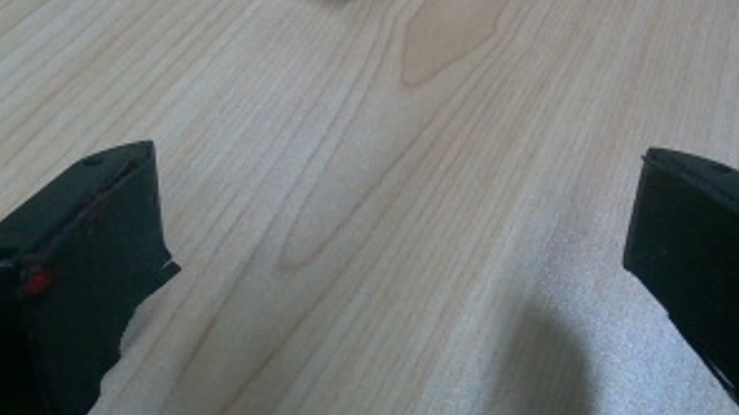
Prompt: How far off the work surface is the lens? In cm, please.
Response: 10.9

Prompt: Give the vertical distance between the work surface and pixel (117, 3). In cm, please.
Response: 0.0

